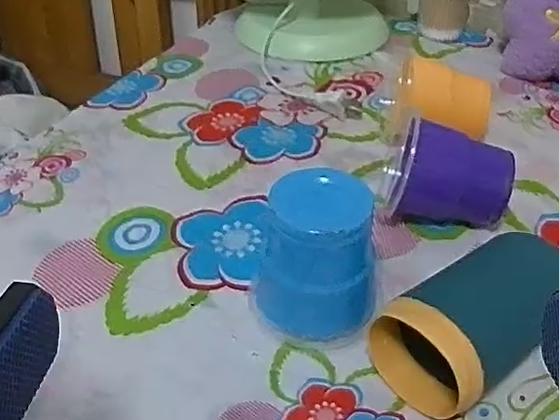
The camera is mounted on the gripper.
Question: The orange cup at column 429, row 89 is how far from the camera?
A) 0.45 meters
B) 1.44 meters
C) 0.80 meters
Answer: A

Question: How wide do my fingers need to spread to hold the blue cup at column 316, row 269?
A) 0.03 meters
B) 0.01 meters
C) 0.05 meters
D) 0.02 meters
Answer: C

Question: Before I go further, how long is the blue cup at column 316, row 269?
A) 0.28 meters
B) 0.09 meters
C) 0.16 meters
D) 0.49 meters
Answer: B

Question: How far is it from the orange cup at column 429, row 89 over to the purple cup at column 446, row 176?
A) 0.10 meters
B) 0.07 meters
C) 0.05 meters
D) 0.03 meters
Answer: A

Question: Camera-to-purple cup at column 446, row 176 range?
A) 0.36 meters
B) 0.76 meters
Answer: A

